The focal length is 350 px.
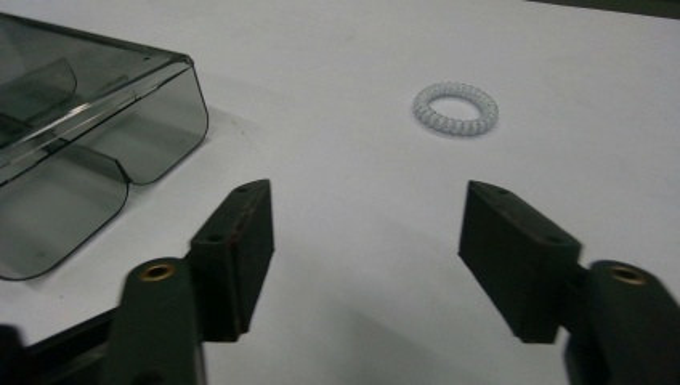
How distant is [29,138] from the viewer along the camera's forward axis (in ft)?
0.455

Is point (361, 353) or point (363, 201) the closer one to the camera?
point (361, 353)

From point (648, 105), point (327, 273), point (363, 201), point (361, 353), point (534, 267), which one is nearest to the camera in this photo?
point (534, 267)

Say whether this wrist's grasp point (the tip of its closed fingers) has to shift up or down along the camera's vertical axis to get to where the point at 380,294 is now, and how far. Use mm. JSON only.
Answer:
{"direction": "down", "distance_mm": 32}

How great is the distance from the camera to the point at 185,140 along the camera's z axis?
19.9 centimetres

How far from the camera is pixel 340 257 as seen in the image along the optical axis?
15.0cm

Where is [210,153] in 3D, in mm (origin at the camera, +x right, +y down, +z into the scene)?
(-73, -23, 200)

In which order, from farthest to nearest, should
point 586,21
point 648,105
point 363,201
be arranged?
point 586,21 → point 648,105 → point 363,201

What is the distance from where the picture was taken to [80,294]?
0.139 meters

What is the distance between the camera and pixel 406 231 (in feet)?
0.522

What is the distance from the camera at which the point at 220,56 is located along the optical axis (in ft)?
0.939

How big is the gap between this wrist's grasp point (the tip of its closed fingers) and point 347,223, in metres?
0.051

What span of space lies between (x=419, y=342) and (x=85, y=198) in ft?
0.522

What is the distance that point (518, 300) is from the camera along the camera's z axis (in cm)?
7.7

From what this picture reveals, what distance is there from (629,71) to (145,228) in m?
0.343

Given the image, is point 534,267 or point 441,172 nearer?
point 534,267

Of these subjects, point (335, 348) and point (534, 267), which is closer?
point (534, 267)

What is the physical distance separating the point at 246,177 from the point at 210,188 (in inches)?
0.74

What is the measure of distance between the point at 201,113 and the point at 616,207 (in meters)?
0.222

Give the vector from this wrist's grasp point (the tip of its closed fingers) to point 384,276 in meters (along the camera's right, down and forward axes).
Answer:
(0.010, 0.026, 0.031)

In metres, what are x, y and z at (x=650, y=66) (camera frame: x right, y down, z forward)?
(0.239, -0.097, 0.265)

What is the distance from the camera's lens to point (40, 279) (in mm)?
144

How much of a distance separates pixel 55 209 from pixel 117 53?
0.282 ft

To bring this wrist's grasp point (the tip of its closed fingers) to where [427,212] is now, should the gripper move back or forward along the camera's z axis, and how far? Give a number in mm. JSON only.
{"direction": "forward", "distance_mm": 55}

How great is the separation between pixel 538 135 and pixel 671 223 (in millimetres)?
76

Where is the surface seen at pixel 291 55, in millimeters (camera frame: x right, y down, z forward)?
(-39, -114, 286)

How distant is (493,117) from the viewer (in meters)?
0.219
